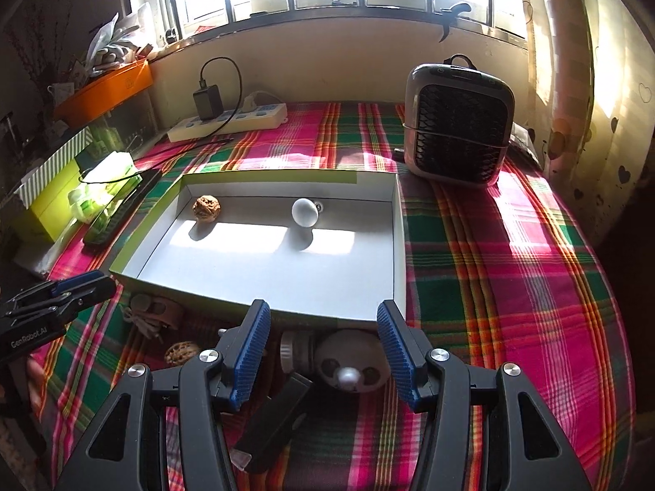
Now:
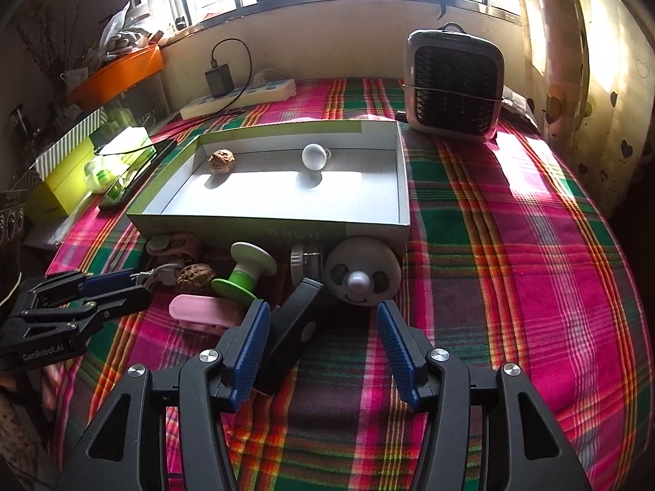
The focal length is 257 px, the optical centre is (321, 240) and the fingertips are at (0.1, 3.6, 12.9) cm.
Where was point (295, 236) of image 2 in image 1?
[285, 322]
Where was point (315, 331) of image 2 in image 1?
[305, 419]
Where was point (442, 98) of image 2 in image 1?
[444, 143]
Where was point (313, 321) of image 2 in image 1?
[303, 413]
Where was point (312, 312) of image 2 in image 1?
[302, 405]
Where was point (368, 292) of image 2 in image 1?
[358, 384]
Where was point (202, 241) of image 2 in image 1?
[184, 307]
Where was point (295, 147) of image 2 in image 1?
[284, 194]
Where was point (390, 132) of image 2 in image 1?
[387, 185]
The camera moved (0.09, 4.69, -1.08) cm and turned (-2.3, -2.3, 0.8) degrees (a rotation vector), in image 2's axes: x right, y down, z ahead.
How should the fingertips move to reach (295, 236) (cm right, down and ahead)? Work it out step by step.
In image 1: (285, 322)
Lens distortion: small
Without the rotation = (285, 322) rotated by (2.3, 2.3, -0.8) degrees = (297, 311)
Parallax in y = 311 − 236 = 75 px
Pixels from centre = 311 − 240 = 71 px
Depth = (focal length × move down − pixels from centre × move ahead) ÷ parallax = (257 × 4.69 − 71 × (-1.08)) ÷ 75 = (1205.33 − (-76.68)) ÷ 75 = 1282.01 ÷ 75 = 17.1 cm
Right of the camera = (x − centre x) × depth ÷ focal length = (295 − 321) × 17.1 ÷ 257 = -1.7 cm
Down from the camera = (y − centre y) × depth ÷ focal length = (236 − 240) × 17.1 ÷ 257 = -0.3 cm
Offset = (right, down, depth) − fingertips = (-1.7, -0.3, 17.1) − (0.1, 3.6, 12.9) = (-1.8, -3.9, 4.2) cm
Between the fingers? no
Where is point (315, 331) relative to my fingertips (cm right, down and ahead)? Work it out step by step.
In image 1: (305, 419)
Lens distortion: too large to triangulate
Depth ≈ 13.9 cm
Right of the camera ≈ -0.3 cm
Down from the camera ≈ 5.1 cm
Offset = (right, down, depth) − fingertips = (-0.3, 5.1, 13.9) − (0.1, 3.6, 12.9) = (-0.4, 1.5, 1.0) cm
Between the fingers? maybe
